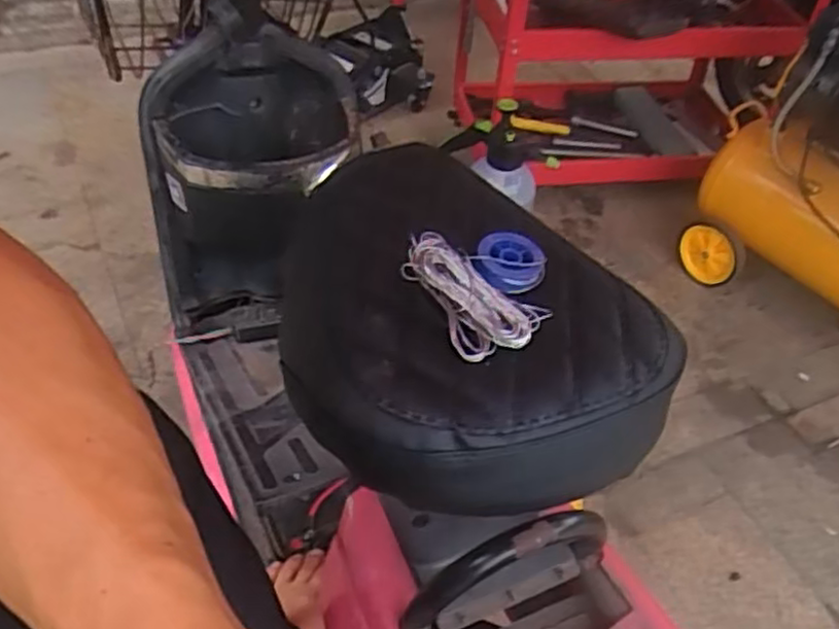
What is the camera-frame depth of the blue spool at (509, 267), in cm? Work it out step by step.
Edges: (472, 260), (546, 260)
True size across the view ≈ 4.2 cm
Apparent size = 546 - 472 = 74 px
Focal length ≈ 740 px
Distance from the camera = focal length · true size / apparent size = 740 · 4.2 / 74 = 42.0 cm
